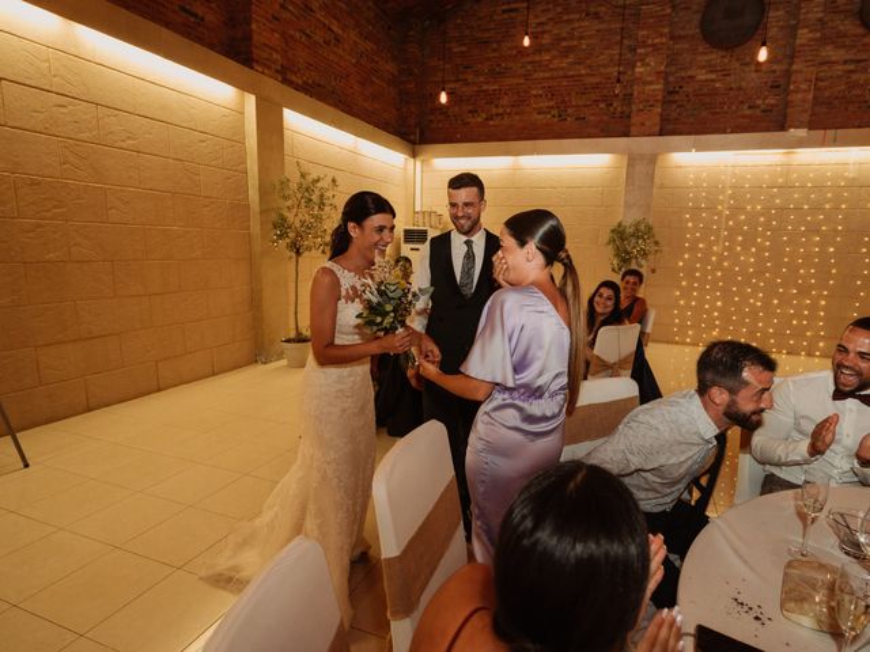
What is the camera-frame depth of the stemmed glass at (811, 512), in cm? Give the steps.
Edges: (825, 482), (802, 554)
Physical size across the line of sight ~ 19.5 cm
Size in the image = sqrt((825 - 802)**2 + (554 - 482)**2) = 76 px
Focal length ~ 480 px
Distance from the camera = focal length * physical size / size in the image = 480 * 19.5 / 76 = 123.2 cm
